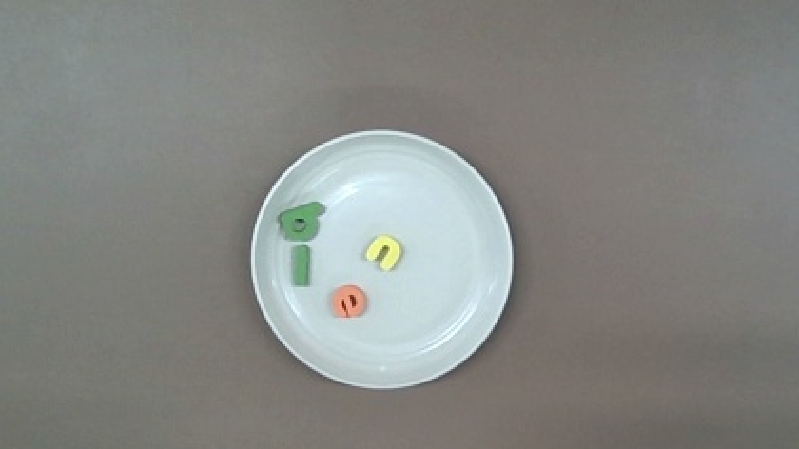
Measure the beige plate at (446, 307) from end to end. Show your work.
Physical size ≈ 19.9 cm
Endpoints: (250, 260), (512, 260)
Size in the image = 512 − 250 = 262 px
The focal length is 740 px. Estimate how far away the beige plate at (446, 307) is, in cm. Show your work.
Distance from the camera = focal length × physical size ÷ size in the image = 740 × 19.9 ÷ 262 = 56.2 cm
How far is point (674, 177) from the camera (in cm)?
58.5
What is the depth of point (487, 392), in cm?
60.1
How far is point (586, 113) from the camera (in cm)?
57.7
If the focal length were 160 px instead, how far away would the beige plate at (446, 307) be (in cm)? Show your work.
Distance from the camera = focal length × physical size ÷ size in the image = 160 × 19.9 ÷ 262 = 12.2 cm
